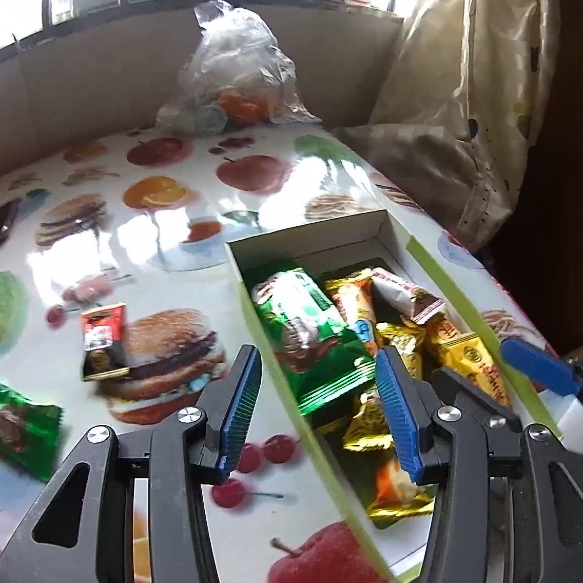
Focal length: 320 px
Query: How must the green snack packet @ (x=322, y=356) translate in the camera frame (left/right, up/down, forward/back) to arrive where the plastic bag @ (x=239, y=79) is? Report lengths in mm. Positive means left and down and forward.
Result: (108, -315, 189)
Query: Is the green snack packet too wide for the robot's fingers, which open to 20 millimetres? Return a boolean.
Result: True
